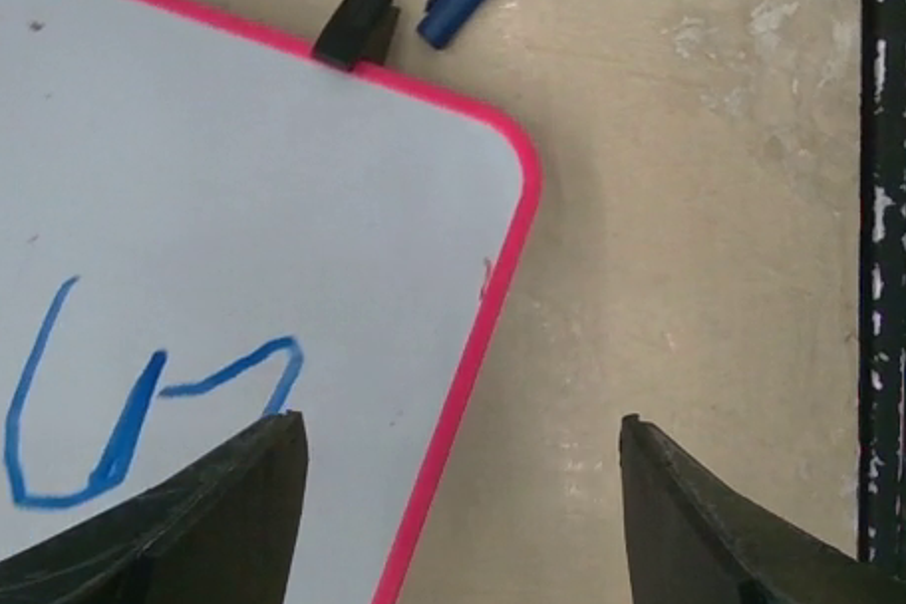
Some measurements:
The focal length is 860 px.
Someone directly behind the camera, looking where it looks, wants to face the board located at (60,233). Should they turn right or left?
Left.

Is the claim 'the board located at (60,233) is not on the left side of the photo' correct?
No.

